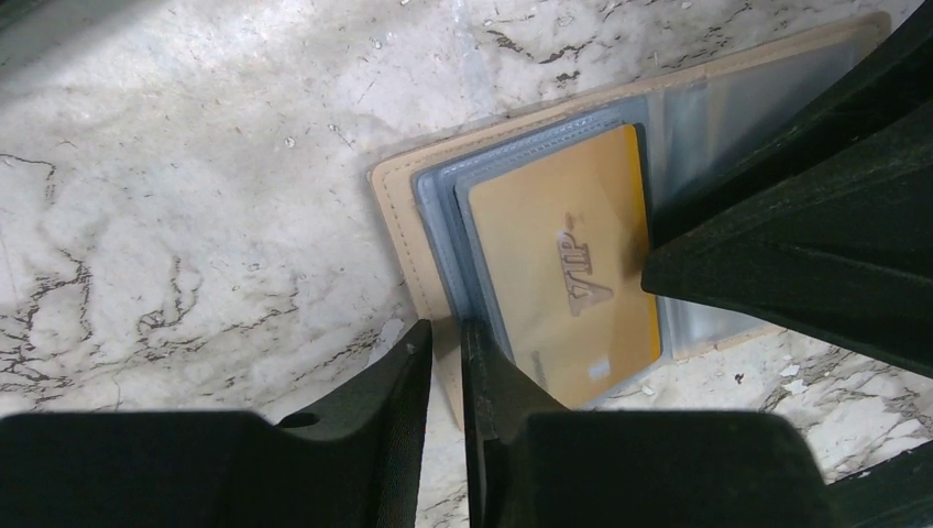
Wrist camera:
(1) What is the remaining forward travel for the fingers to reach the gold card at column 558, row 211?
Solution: 0.8 inches
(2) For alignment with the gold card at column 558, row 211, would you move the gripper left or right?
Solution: right
